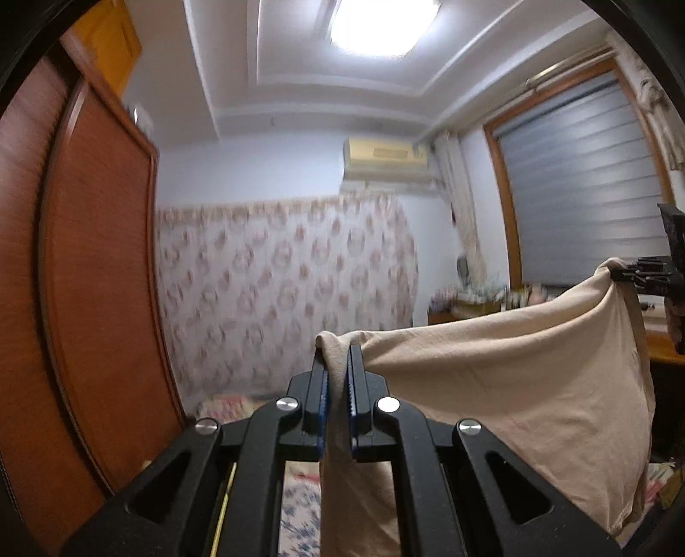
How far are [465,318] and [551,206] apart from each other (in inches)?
44.86

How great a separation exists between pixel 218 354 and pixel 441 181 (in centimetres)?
259.7

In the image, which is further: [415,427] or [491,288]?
[491,288]

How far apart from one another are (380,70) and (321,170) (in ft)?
3.326

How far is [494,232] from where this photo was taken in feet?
6.464

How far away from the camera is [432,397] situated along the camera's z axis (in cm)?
13.5

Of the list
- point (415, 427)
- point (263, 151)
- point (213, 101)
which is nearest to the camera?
point (415, 427)

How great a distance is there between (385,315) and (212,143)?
217.1 centimetres

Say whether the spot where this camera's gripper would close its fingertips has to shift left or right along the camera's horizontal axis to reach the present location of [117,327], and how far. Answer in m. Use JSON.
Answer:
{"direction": "left", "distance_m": 0.736}

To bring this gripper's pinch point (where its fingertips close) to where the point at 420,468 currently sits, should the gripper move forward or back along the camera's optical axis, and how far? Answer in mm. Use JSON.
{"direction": "back", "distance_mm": 79}

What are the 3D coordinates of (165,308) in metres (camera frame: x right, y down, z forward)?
(-1.394, 0.185, 1.776)

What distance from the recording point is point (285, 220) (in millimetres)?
2056

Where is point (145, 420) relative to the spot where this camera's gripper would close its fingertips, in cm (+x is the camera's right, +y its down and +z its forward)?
(-69.9, 45.1, 52.9)

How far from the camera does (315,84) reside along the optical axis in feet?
4.888

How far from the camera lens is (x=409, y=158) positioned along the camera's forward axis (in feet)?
7.114

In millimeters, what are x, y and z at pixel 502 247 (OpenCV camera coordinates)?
(1373, -315, 1914)

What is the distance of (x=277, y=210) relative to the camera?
6.676ft

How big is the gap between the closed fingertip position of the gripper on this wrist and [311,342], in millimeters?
2051

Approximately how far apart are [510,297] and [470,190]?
1055 millimetres

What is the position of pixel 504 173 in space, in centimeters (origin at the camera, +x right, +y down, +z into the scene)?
(138.4, -93.7, 176.1)

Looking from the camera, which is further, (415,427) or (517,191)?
(517,191)

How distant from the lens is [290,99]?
161.8 centimetres

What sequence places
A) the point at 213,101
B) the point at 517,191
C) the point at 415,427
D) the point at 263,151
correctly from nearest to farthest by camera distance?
the point at 415,427 < the point at 213,101 < the point at 517,191 < the point at 263,151

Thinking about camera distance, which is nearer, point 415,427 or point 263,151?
point 415,427

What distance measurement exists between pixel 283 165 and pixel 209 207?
0.707m

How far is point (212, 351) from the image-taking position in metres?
1.890

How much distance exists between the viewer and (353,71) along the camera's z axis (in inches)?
54.55
